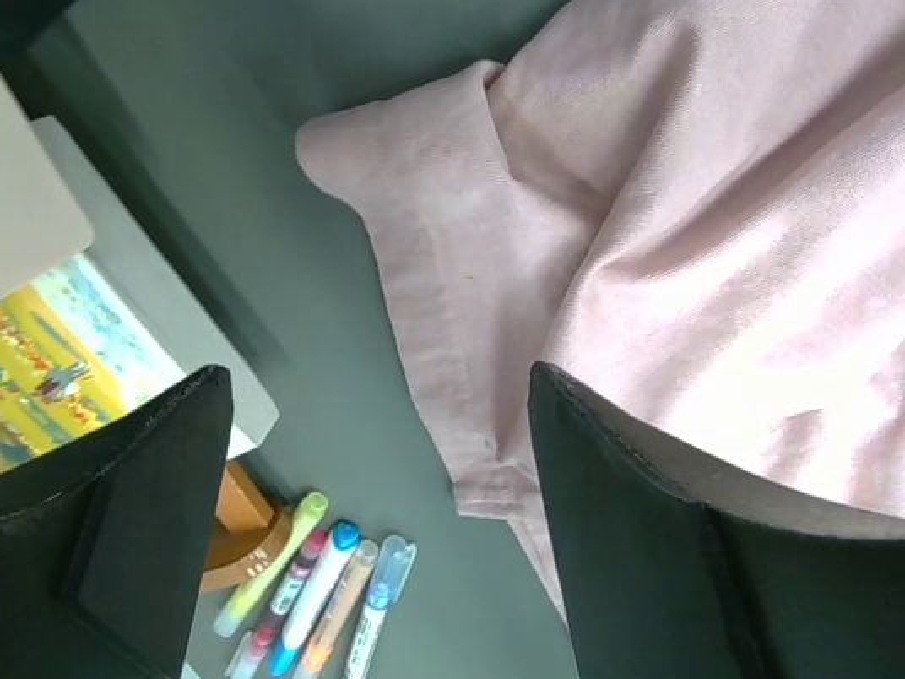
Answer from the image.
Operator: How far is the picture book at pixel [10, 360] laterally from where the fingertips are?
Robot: left 13.1 cm
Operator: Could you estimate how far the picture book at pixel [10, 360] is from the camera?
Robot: 23.5 cm
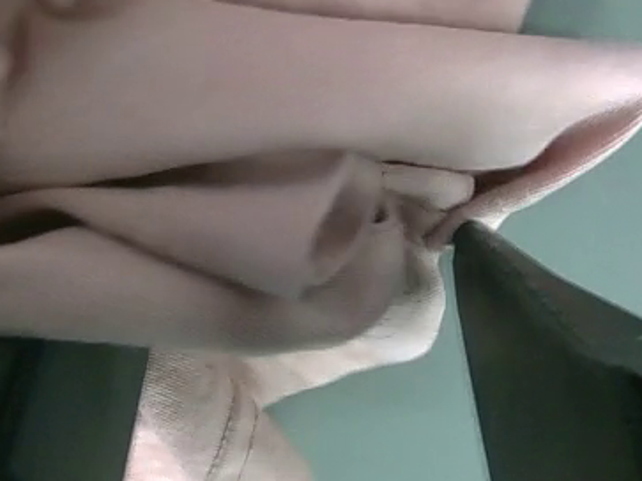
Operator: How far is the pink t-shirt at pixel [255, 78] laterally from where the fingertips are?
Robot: left 0.8 cm
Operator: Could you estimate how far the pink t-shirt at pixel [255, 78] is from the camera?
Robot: 10.7 cm
